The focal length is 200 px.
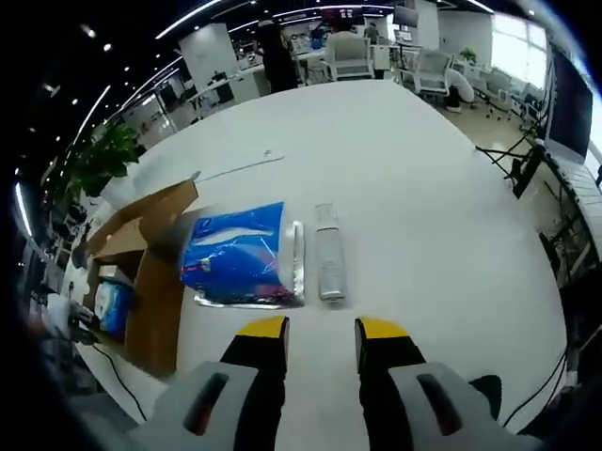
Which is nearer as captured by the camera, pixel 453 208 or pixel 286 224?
pixel 286 224

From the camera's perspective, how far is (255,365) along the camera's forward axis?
63 mm

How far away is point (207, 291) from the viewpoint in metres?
0.208

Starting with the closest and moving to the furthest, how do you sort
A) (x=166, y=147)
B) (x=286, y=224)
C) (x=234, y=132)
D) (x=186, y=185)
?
(x=286, y=224), (x=186, y=185), (x=234, y=132), (x=166, y=147)

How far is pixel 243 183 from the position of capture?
1.173ft

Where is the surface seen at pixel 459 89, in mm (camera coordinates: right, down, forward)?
(2015, -1977, 1705)

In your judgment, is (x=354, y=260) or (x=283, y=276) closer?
(x=283, y=276)

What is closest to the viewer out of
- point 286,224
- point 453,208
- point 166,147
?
point 286,224

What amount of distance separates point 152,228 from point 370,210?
11.69 inches

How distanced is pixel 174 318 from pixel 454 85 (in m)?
3.347

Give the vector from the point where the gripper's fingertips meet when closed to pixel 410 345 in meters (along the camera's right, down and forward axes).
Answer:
(0.032, -0.002, -0.054)

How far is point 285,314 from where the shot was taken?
206 millimetres

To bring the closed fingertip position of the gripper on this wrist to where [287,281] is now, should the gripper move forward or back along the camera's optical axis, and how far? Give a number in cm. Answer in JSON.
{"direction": "forward", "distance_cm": 7.0}

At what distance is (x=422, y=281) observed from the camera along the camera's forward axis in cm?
19.9

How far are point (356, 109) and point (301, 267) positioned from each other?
1.564ft

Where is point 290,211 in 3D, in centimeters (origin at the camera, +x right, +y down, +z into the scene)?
(-3.9, -2.6, 29.2)

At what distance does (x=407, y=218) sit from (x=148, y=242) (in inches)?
13.57

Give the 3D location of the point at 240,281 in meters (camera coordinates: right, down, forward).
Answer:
(-0.078, 0.053, 0.187)

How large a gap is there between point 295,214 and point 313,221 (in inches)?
1.21

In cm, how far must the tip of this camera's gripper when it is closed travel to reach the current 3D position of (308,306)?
8.8

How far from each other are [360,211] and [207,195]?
30.4 centimetres

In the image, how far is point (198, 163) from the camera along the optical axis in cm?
47.0

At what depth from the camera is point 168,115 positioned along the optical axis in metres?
3.404

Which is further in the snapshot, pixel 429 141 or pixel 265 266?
pixel 429 141

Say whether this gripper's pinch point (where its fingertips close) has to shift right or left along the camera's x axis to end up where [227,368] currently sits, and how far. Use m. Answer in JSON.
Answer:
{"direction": "left", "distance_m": 0.046}

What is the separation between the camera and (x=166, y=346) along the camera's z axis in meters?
0.172

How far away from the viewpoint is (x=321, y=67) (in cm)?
199.8
